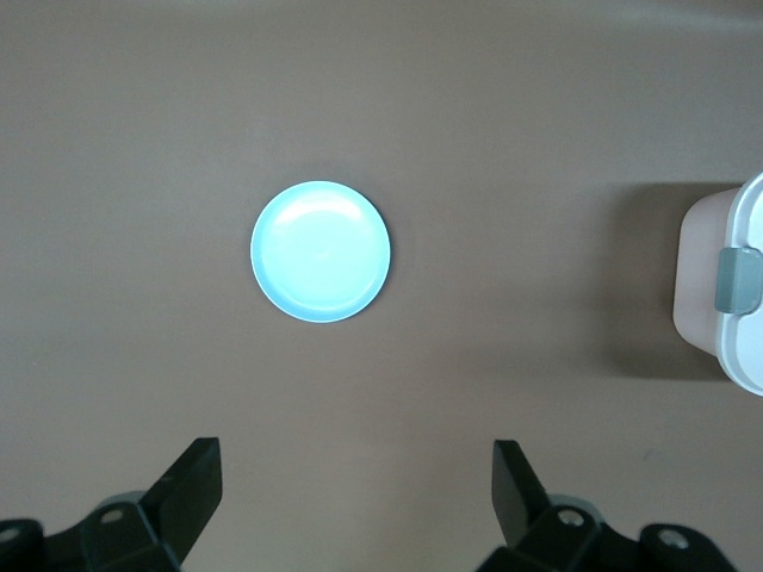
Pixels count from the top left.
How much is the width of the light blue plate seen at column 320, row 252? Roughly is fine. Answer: Approximately 19 cm
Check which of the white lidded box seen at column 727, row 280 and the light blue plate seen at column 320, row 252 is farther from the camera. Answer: The light blue plate
